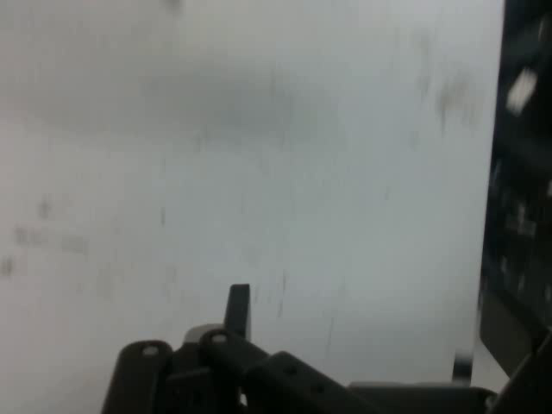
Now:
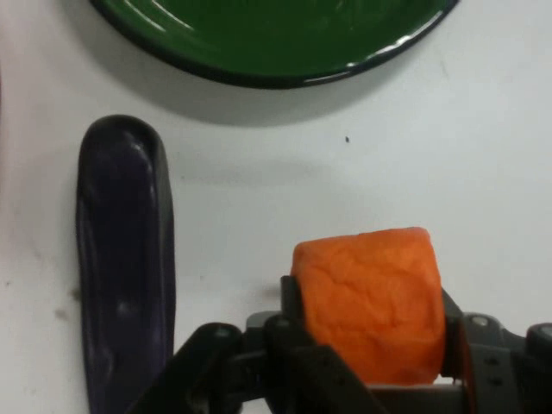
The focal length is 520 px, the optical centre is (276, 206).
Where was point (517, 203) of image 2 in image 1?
out of view
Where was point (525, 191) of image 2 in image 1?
out of view
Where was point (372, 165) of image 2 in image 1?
out of view
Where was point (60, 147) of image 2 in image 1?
out of view
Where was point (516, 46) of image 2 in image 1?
out of view
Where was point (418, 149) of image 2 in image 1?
out of view
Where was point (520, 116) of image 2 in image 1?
out of view
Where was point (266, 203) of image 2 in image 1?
out of view
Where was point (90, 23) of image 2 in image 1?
out of view
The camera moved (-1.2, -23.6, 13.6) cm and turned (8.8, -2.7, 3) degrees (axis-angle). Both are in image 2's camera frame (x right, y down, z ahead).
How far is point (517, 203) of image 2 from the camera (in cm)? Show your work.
Match in image 1: out of view, so can't triangulate
Estimated depth ~ 27.6 cm
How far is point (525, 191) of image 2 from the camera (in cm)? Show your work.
Match in image 1: out of view, so can't triangulate
Estimated depth ~ 27.6 cm
